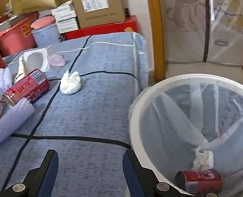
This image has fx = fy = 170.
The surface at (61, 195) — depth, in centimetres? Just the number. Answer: 15.2
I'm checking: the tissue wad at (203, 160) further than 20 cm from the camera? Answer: yep
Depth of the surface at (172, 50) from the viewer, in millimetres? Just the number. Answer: 1353
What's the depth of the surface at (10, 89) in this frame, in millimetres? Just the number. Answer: 263
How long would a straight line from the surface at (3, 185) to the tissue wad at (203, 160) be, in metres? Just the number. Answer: 0.344
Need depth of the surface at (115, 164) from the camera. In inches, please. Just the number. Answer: 7.3
